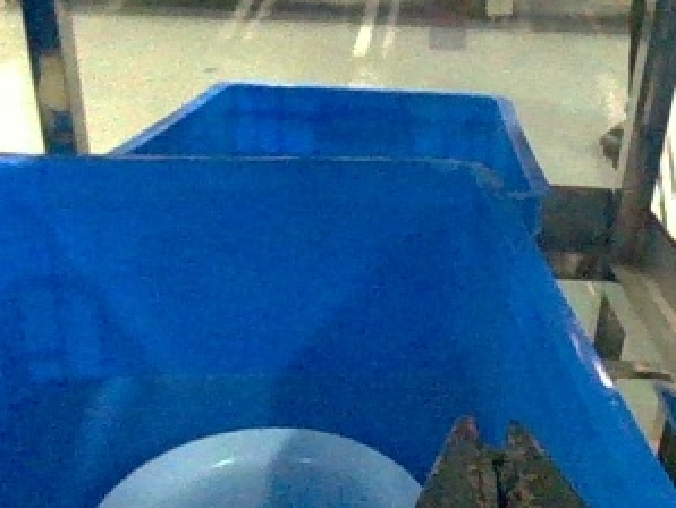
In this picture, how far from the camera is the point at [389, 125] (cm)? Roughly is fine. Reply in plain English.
Measured from the camera, the point at [389, 125] is 104 cm away.
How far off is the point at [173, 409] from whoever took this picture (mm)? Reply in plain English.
The z-distance from the camera to the point at [173, 409] is 614 mm.
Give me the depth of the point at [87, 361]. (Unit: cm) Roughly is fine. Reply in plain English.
The camera is separated from the point at [87, 361] by 63 cm.
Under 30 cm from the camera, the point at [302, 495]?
no
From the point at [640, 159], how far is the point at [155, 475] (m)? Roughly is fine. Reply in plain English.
The real-world distance between the point at [640, 159] and the point at [155, 475] is approximately 0.68 m.
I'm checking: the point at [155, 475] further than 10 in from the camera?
yes
